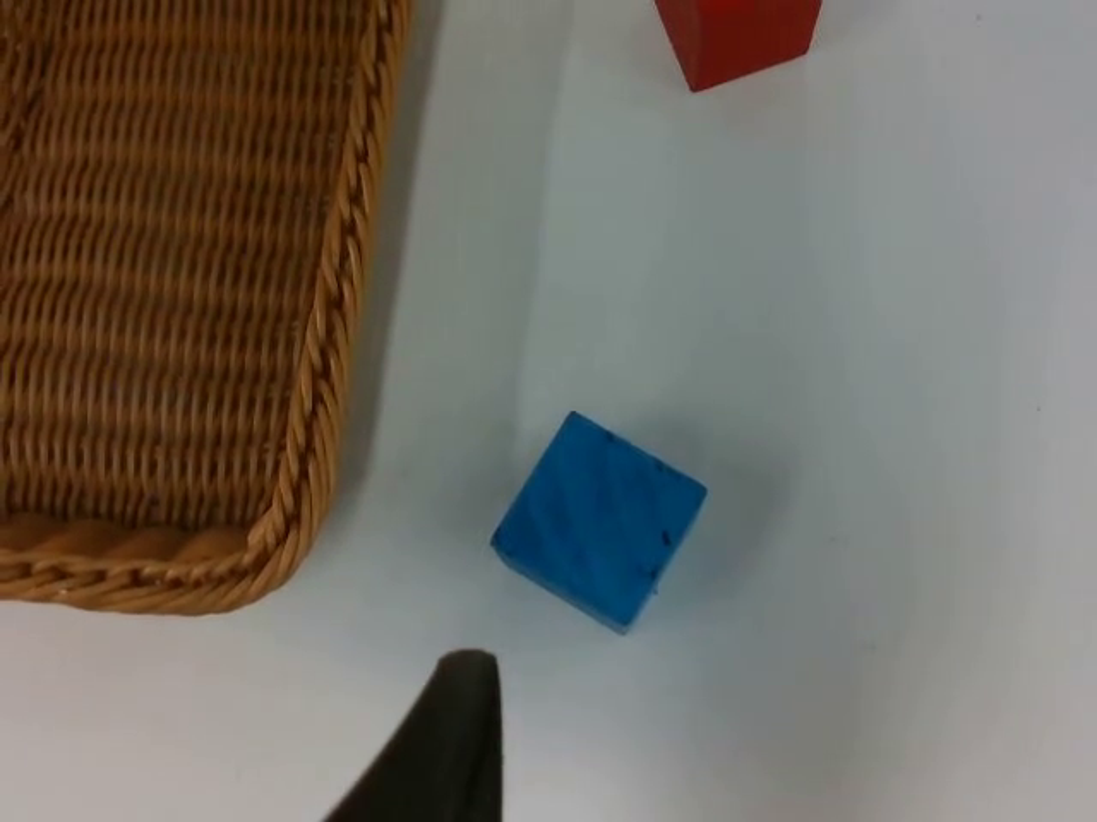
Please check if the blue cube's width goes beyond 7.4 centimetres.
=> nope
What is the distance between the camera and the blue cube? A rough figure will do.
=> About 32 centimetres.
